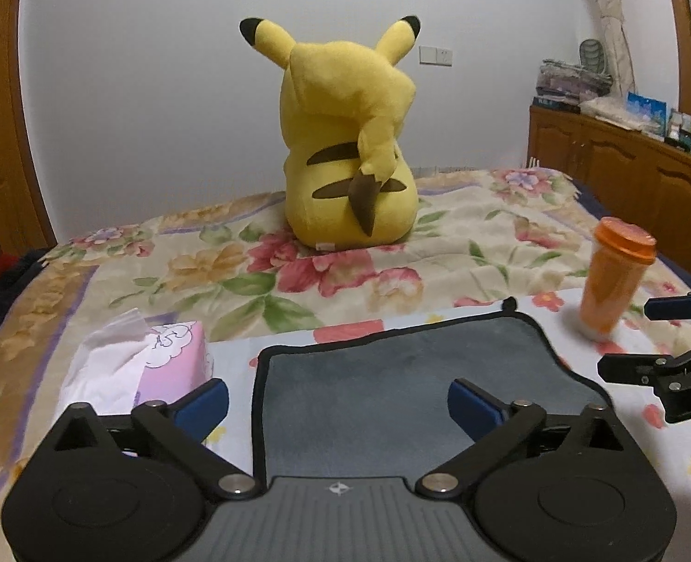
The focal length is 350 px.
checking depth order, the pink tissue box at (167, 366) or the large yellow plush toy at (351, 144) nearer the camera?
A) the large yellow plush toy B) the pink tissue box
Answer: B
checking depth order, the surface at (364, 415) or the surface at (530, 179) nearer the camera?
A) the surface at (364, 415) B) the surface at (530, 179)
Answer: A
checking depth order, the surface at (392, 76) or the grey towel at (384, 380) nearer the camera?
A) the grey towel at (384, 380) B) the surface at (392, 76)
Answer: A
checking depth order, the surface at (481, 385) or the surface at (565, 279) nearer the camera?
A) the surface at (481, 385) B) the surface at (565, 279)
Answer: A
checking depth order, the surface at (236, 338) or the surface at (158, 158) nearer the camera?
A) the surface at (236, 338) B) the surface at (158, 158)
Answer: A
